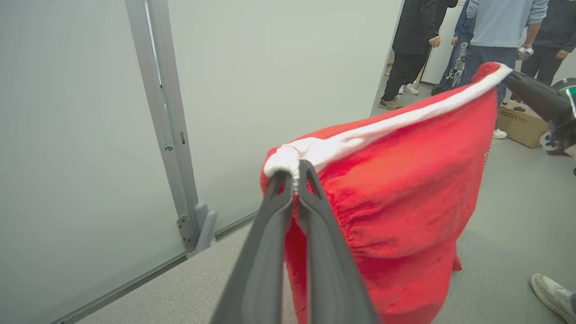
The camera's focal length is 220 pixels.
Quick one: depth of point (160,72) (mm)? No need to be exact. Answer: Approximately 455 mm.
At what distance from the camera does point (73,309) appear (mm)? No need to be exact. Answer: Approximately 528 mm.
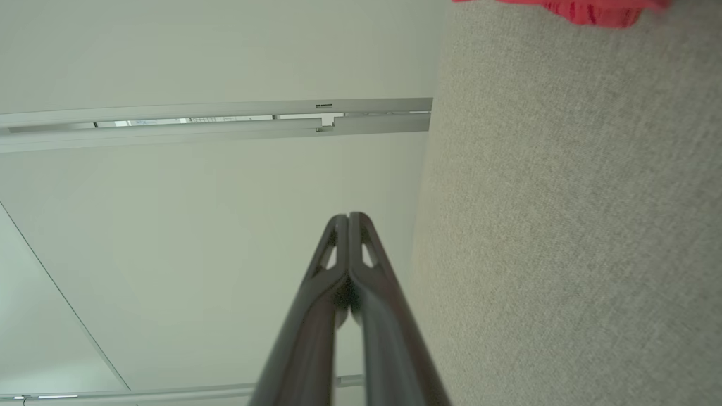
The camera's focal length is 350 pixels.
Quick one: depth of the grey fabric table at (592,225) (mm)? No need to be exact. Answer: Approximately 167 mm.
At what distance from the camera does the pale wall at (169,28) appear (mm)? No need to be exact. Answer: Approximately 592 mm.
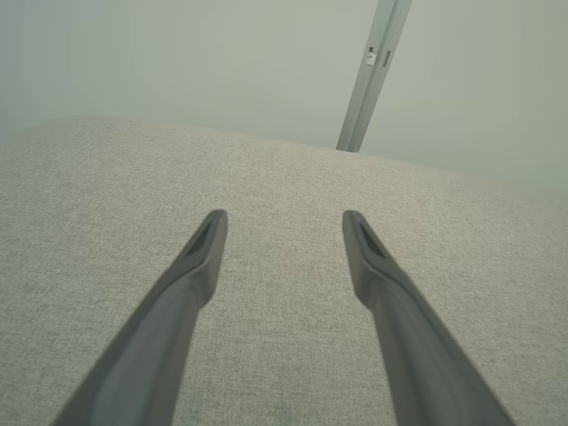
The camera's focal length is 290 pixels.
Quick one: depth of point (19,336) (mm)? No need to be exact. Answer: Approximately 163 mm.
At what distance from the camera does point (36,98) appear (mm)? No need to be exact. Answer: Approximately 703 mm.
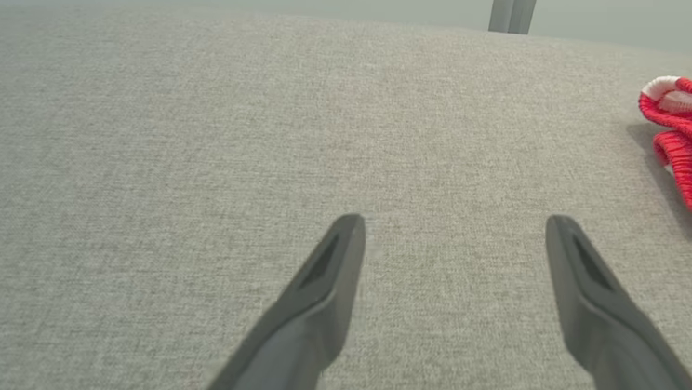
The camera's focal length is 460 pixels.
Quick one: depth of point (419,369) (mm)? No need to be exact. Answer: Approximately 150 mm.
At what distance from the camera does point (261,33) appear (mm)? No need to be exact. Answer: Approximately 348 mm.
